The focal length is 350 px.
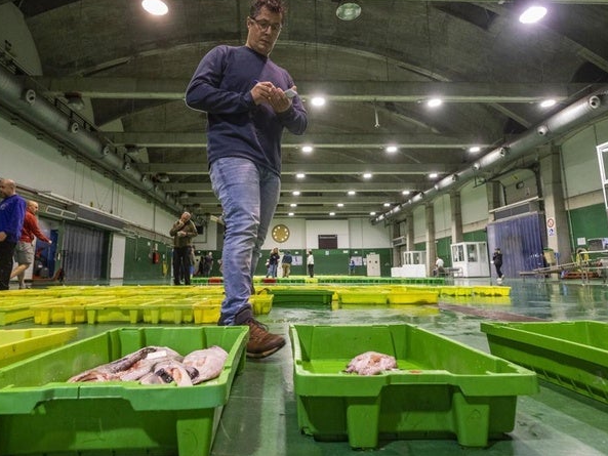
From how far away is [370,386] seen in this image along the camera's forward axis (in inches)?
29.7

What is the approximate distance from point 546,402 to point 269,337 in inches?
39.4

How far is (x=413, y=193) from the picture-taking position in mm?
20902

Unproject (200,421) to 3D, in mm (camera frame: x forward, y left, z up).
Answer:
(679, 202, -372)

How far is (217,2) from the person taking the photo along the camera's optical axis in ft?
26.9

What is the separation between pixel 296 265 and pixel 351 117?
56.1 feet

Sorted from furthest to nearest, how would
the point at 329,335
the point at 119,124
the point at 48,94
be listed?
the point at 119,124
the point at 48,94
the point at 329,335

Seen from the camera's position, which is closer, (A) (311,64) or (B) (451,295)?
(B) (451,295)

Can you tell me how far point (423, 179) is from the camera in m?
19.8

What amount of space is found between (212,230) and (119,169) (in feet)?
56.5

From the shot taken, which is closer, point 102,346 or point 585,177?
point 102,346

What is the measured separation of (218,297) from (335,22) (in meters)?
8.51

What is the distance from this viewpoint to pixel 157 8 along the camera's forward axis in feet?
17.3

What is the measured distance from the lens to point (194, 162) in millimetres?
18295

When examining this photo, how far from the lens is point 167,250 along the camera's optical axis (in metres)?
21.3

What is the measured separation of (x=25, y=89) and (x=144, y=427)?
9101 millimetres

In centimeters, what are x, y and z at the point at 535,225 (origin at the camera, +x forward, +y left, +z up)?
(1461, -900, 12)

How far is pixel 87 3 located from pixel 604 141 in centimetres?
1529

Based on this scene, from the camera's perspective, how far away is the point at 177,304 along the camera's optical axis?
2554 mm

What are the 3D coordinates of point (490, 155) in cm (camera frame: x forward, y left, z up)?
(1293, -653, 261)

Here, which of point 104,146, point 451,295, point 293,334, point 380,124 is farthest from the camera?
point 380,124

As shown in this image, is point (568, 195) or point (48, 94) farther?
point (568, 195)

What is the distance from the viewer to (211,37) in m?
9.22
